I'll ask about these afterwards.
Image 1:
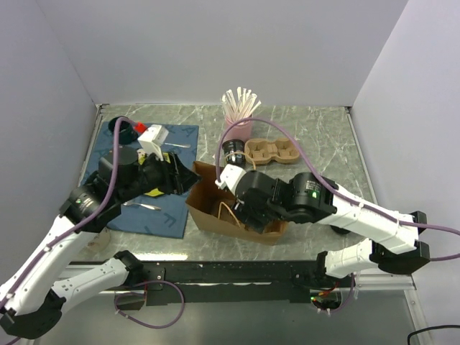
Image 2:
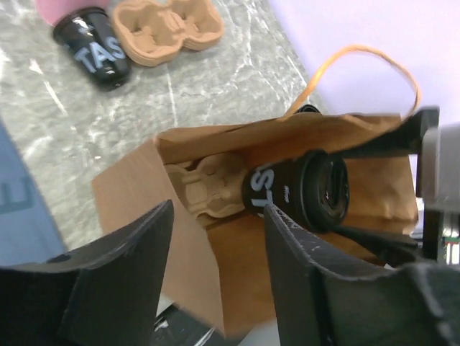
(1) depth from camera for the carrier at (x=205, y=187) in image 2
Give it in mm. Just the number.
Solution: 454
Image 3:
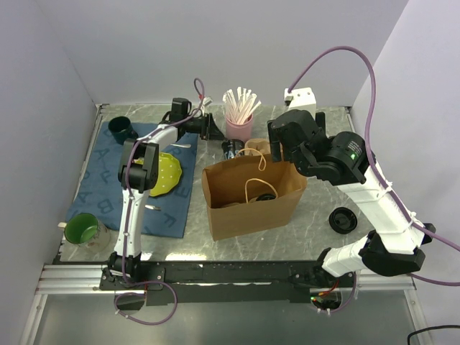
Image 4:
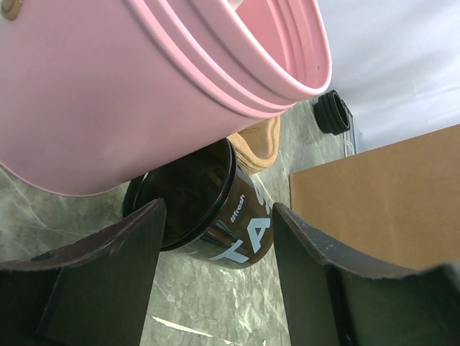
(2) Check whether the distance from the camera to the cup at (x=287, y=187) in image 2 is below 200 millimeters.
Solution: Nope
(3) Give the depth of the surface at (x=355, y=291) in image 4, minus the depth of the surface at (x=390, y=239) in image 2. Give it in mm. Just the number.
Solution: -169
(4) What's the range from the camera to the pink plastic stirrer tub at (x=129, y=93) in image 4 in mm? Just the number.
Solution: 90
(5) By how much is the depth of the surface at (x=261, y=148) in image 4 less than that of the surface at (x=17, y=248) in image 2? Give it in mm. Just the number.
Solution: 88
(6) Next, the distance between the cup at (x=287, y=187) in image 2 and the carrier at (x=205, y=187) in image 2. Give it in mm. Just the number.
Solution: 202
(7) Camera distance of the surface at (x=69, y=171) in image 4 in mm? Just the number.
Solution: 145
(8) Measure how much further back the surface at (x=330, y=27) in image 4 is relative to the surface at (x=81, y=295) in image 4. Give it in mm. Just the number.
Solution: 564
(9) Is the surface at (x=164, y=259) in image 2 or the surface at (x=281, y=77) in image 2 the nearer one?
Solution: surface at (x=164, y=259) in image 2
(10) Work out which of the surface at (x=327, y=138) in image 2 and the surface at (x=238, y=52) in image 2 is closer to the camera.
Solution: surface at (x=327, y=138) in image 2
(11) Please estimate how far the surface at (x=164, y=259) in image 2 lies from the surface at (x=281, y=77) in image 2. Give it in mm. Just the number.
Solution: 657
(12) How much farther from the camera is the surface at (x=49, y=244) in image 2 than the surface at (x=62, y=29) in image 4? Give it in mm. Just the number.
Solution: 287
